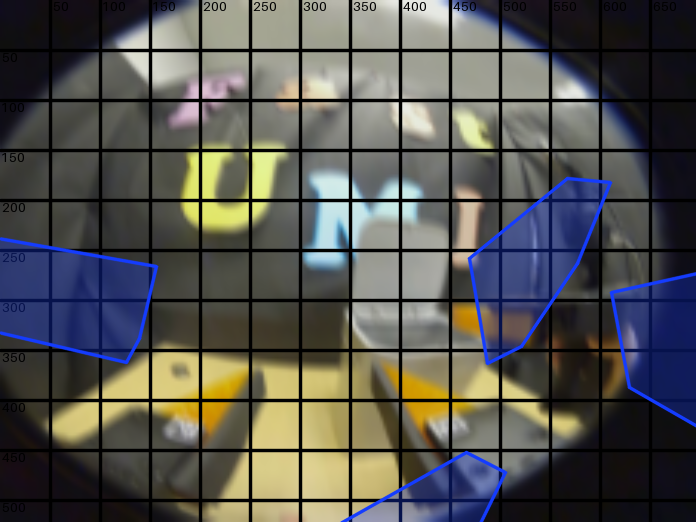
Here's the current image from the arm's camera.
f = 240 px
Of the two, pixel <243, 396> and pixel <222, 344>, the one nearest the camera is pixel <243, 396>.
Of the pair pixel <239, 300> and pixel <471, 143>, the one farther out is pixel <471, 143>.
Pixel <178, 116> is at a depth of 563 millimeters.
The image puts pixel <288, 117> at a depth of 646 millimeters.
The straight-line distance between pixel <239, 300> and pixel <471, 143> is 1114 millimeters.
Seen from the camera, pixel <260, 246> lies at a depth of 637 millimeters.
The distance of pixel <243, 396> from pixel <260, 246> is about 596 millimeters.
